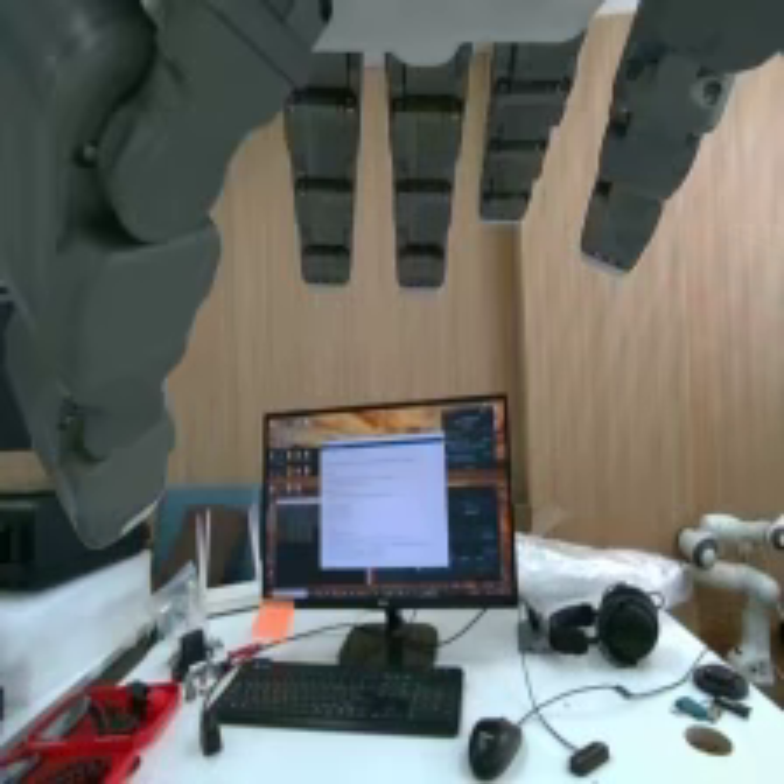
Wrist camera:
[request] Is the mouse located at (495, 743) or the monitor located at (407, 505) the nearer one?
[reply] The mouse
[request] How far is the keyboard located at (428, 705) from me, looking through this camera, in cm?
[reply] About 79.0 cm
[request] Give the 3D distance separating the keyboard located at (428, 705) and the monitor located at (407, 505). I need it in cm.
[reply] About 29.4 cm
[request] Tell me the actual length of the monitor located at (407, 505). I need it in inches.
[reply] About 20.7 in
